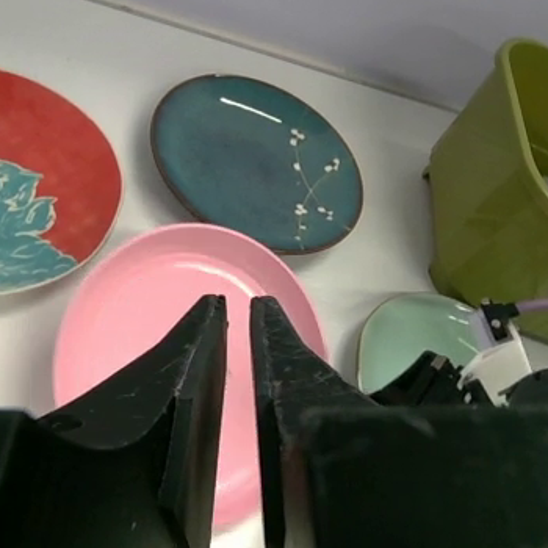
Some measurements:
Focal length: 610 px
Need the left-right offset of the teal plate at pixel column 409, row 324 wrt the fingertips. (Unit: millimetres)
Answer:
right: 144 millimetres
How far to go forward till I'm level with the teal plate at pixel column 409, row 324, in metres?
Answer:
about 0.211 metres
